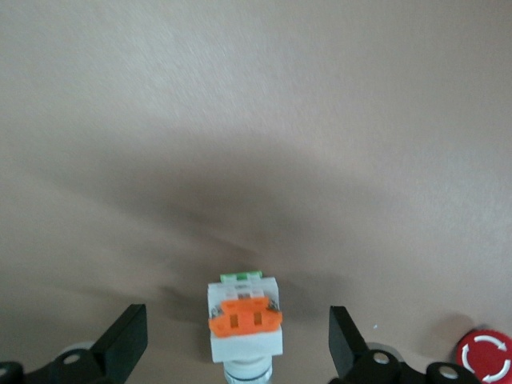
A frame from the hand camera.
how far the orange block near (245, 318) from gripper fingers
12 millimetres
